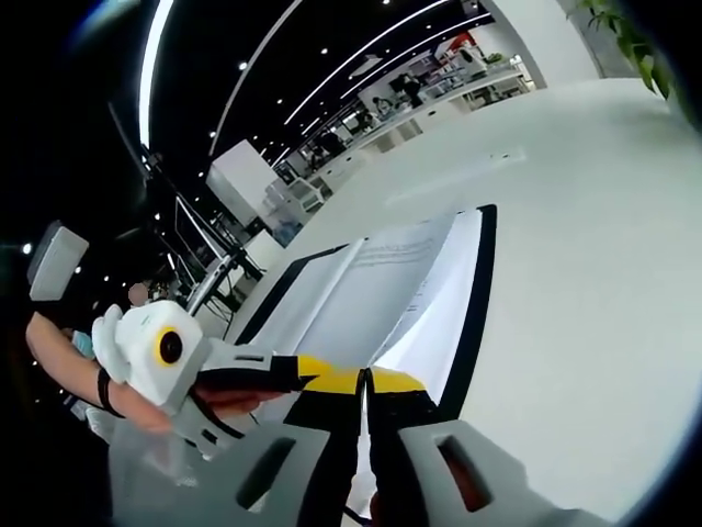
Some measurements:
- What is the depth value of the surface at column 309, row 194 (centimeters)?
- About 323.0 centimeters
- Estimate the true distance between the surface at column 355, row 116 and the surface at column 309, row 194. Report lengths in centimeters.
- About 301.5 centimeters
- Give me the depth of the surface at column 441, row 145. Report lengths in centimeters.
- About 54.2 centimeters
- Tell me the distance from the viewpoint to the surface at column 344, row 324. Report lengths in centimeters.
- About 23.6 centimeters
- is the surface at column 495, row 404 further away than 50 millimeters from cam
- Yes
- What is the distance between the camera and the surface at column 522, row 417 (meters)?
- About 0.083 meters
